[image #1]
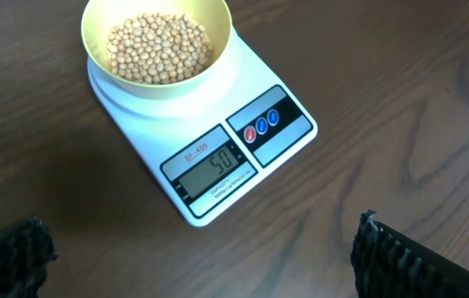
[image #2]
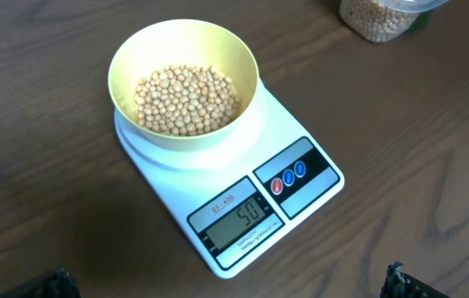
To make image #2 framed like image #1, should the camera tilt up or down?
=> down
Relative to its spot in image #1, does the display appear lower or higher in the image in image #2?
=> lower
